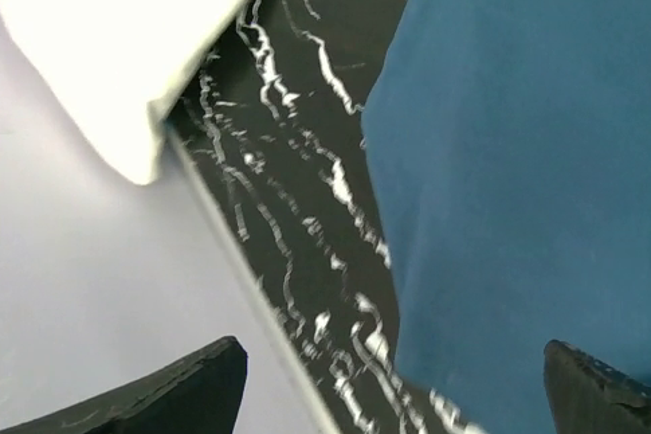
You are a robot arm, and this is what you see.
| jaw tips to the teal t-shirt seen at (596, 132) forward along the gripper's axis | 14 cm. |
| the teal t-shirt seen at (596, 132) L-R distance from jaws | 10 cm right. |
